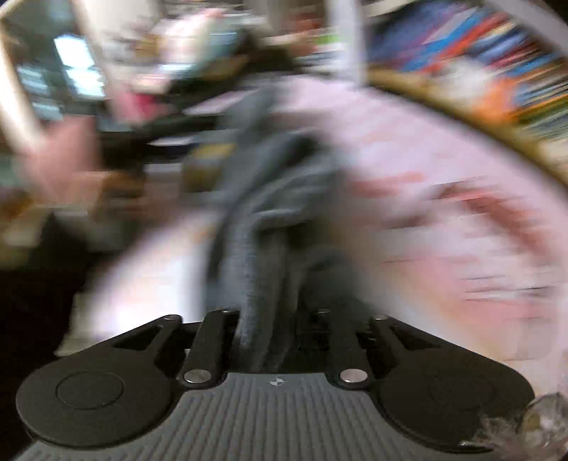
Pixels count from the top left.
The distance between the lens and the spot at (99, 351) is 5.7 cm.
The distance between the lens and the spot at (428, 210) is 24.3 cm.
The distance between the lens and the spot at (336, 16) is 38.3 cm.
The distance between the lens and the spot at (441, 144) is 31.9 cm.
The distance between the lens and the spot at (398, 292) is 19.4 cm.
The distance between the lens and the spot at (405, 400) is 4.4 cm.
